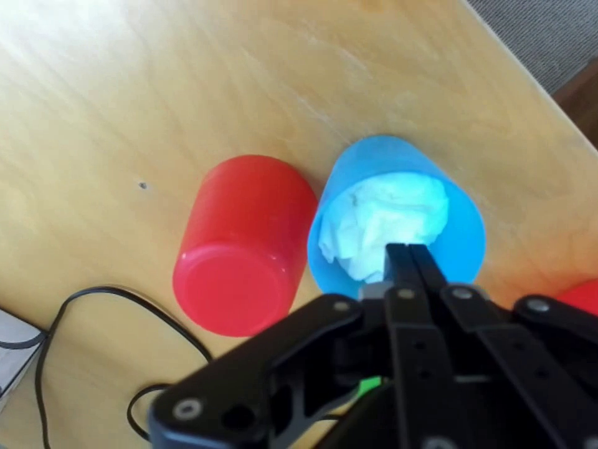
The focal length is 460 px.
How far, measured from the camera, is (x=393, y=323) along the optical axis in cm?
10.5

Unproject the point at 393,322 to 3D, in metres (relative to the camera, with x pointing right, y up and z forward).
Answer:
(0.023, -0.023, 0.108)

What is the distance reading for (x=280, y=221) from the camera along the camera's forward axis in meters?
0.22

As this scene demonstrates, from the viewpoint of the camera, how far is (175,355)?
1.124ft

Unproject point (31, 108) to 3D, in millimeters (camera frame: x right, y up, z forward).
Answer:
(-149, 65, 263)

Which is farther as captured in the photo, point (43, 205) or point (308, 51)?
point (43, 205)

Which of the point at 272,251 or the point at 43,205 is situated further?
the point at 43,205

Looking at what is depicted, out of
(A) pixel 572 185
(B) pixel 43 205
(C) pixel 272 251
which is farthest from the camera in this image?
(B) pixel 43 205

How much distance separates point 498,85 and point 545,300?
16.1cm

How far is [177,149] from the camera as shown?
268 mm

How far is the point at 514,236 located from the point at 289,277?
158mm

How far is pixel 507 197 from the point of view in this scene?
0.886 ft

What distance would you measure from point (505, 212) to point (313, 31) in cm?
15.6

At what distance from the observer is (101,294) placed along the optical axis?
12.61 inches

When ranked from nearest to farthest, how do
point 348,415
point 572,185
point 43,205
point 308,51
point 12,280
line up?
1. point 348,415
2. point 308,51
3. point 572,185
4. point 43,205
5. point 12,280

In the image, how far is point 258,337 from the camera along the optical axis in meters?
0.11

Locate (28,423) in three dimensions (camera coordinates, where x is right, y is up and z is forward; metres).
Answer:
(-0.221, -0.163, 0.385)

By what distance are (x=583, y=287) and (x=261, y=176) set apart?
220 mm

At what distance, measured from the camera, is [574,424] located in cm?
7.1

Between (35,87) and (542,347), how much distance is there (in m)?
0.27

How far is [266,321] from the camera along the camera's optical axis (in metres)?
0.22

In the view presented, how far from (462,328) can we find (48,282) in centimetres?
29.7

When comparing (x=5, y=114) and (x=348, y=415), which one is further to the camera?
(x=5, y=114)
